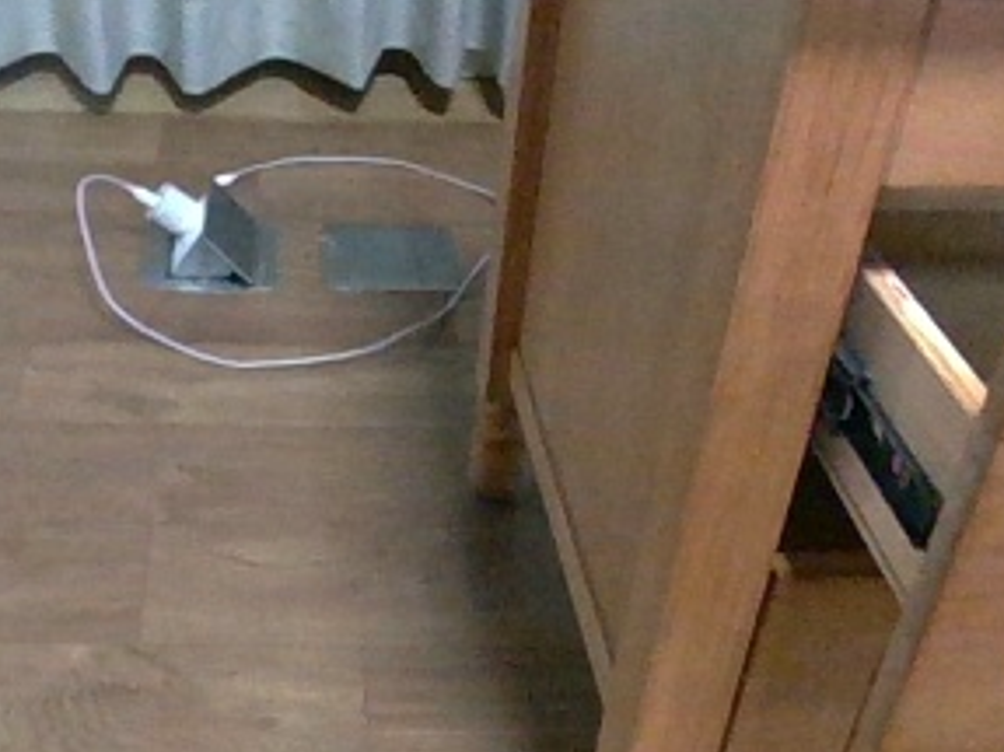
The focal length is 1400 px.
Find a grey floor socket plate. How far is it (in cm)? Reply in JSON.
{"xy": [365, 253], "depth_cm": 125.3}
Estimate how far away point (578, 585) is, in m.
0.700
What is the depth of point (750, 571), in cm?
49.8
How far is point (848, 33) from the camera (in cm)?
38.0
